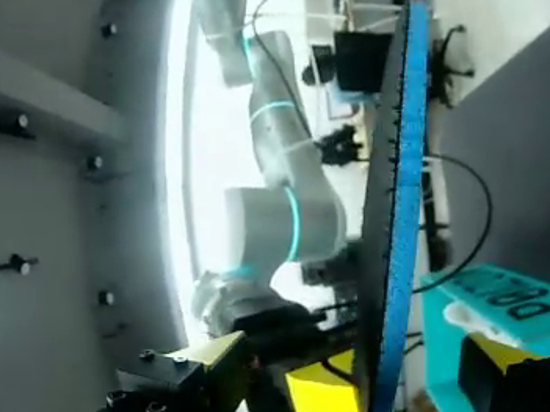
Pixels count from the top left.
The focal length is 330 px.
Of the surface at (x=88, y=88) and the surface at (x=508, y=390), the one nearer the lens is the surface at (x=508, y=390).
Looking at the surface at (x=437, y=115) and the surface at (x=146, y=196), the one further back is the surface at (x=146, y=196).
The camera is separated from the surface at (x=191, y=99) by 339 centimetres.
Going straight from the surface at (x=191, y=99) to the surface at (x=146, y=196) covers 113 centimetres.
From the lens, the surface at (x=514, y=318) is about 30 centimetres away.
From the surface at (x=88, y=88) to the surface at (x=437, y=115) it is 337 centimetres.
In camera coordinates, the surface at (x=217, y=310) has a depth of 31 centimetres.
The distance separating the surface at (x=514, y=318) and the surface at (x=217, y=310) is roughly 33 centimetres.
